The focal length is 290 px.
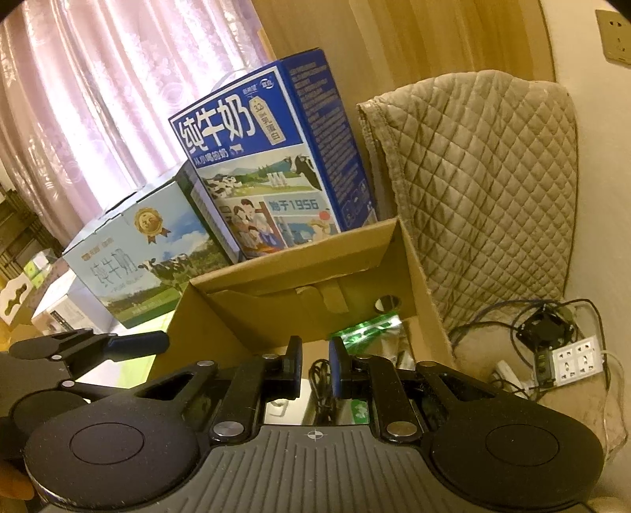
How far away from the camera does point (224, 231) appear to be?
0.462m

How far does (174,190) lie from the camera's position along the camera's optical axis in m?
0.357

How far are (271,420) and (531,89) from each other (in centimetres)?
58.9

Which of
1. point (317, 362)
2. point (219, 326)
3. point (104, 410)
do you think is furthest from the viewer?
point (219, 326)

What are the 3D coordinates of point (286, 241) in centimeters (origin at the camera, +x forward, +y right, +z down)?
(42.2, -4.1, -4.6)

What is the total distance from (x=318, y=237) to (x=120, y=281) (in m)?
0.346

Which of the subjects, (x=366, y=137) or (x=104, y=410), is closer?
(x=104, y=410)

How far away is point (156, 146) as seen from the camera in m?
1.159

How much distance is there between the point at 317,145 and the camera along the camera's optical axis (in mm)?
288

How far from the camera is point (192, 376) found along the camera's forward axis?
82 mm

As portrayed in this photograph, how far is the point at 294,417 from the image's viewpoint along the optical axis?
24.1 cm

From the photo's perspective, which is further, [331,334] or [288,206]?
[288,206]

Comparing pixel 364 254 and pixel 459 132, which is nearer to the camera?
pixel 364 254

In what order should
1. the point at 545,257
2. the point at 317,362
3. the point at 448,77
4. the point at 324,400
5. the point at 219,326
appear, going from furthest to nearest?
the point at 545,257 > the point at 448,77 > the point at 219,326 > the point at 317,362 > the point at 324,400

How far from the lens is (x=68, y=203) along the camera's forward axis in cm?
125.3

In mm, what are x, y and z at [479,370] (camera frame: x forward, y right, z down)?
(526, 345, 203)

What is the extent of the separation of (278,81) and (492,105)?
0.331 meters

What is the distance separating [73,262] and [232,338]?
1.120ft

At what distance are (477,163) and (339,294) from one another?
1.019ft

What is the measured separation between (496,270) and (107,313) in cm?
82.2

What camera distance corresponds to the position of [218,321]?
0.308m

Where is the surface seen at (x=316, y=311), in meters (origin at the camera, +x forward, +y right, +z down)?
(0.296, 0.002, 0.039)

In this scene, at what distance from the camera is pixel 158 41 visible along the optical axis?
84.9 centimetres
